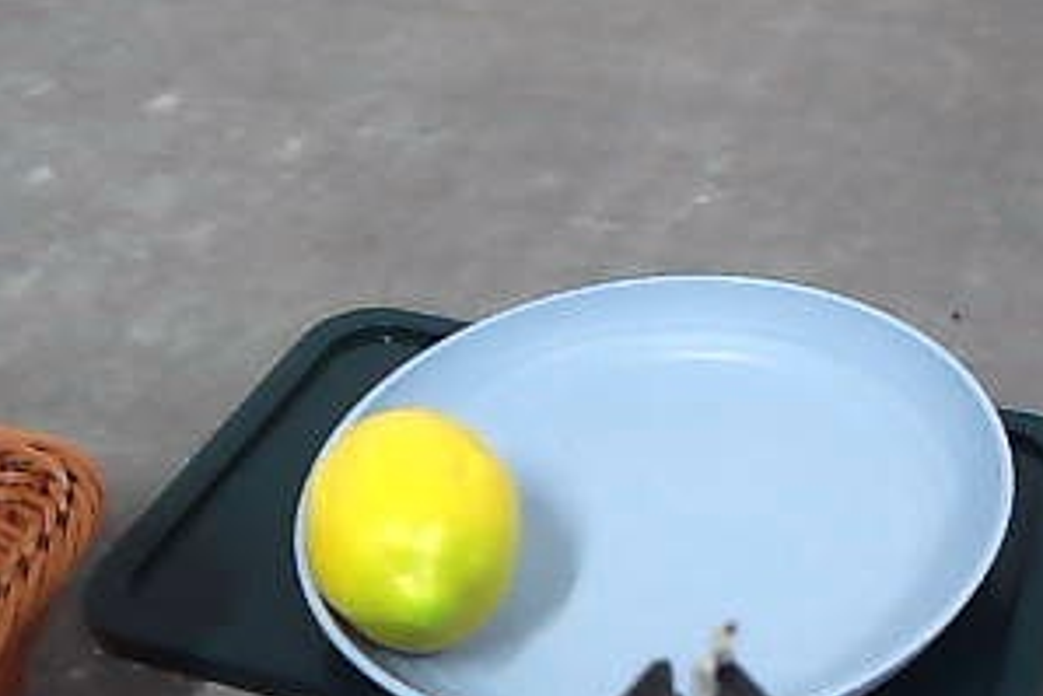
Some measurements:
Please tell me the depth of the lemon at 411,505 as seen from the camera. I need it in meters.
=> 0.396 m
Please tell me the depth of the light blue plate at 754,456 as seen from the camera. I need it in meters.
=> 0.475 m
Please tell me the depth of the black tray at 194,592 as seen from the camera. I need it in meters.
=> 0.452 m
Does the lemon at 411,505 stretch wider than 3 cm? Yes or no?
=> Yes
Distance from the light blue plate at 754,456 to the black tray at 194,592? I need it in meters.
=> 0.167 m
